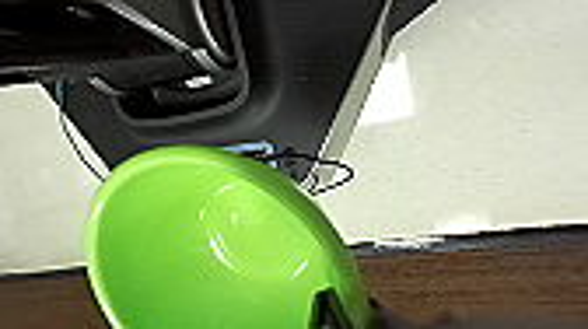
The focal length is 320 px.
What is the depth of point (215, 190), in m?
0.168
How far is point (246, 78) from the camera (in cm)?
37.7
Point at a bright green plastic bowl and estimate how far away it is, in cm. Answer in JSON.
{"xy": [218, 250], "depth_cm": 17.7}
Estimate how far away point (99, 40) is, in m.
0.250
